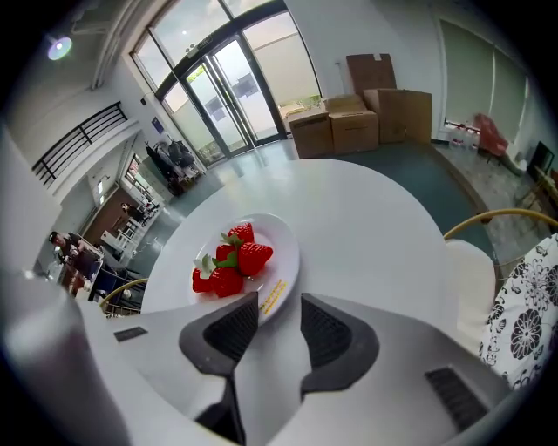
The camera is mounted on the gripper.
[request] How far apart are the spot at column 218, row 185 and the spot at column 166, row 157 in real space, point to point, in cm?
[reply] Approximately 175.1 cm
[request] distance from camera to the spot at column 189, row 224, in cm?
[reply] Approximately 29.8 cm
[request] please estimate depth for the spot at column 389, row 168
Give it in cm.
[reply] Approximately 104.2 cm
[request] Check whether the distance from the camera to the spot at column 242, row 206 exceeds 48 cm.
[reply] No
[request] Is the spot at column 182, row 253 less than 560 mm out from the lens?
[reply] Yes
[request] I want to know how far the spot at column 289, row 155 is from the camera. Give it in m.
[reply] Approximately 1.886 m
